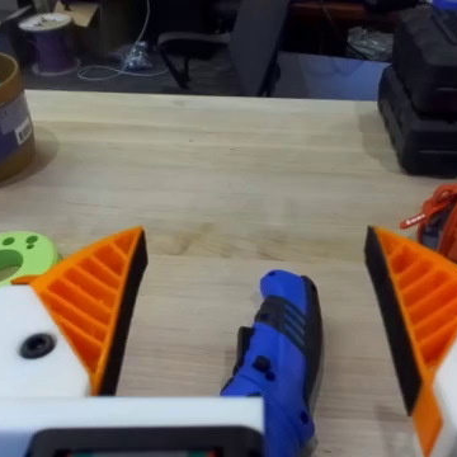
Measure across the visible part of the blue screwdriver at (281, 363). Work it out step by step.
Real size ≈ 5.3 cm
Edges: (237, 359), (320, 367)
Apparent size = √((320 - 237)² + (367 - 359)²) = 83 px
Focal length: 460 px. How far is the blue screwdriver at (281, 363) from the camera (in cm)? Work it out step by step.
Distance from the camera = focal length · real size / apparent size = 460 · 5.3 / 83 = 29.4 cm
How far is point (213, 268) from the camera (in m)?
0.391
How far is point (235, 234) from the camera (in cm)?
42.3
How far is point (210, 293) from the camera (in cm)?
36.9
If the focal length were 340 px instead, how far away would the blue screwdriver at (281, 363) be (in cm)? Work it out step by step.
Distance from the camera = focal length · real size / apparent size = 340 · 5.3 / 83 = 21.7 cm
